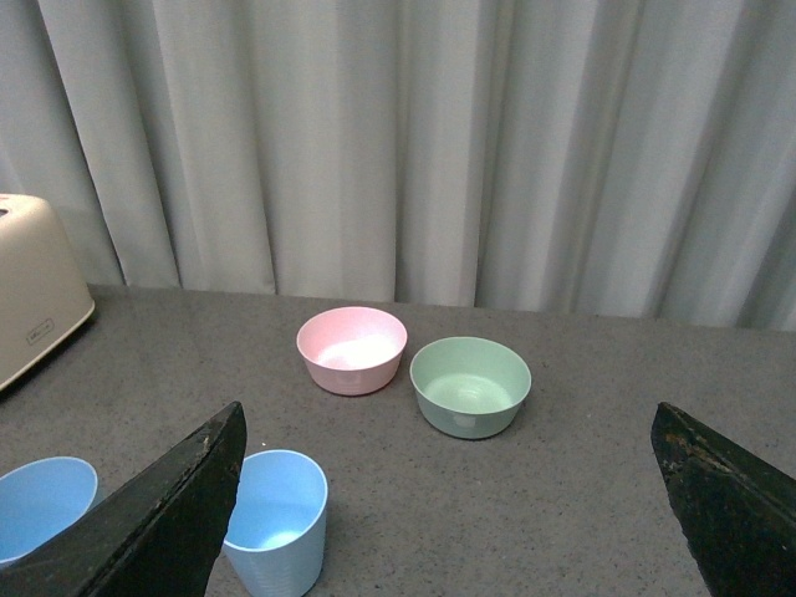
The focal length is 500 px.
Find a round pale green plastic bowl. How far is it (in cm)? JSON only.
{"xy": [470, 382], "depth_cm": 53.5}
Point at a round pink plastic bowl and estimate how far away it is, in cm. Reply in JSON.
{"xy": [352, 347], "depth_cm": 59.3}
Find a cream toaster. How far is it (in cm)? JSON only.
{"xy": [45, 299], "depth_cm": 55.6}
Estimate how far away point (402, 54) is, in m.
0.567
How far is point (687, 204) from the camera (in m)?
0.601
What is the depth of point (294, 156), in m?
0.621
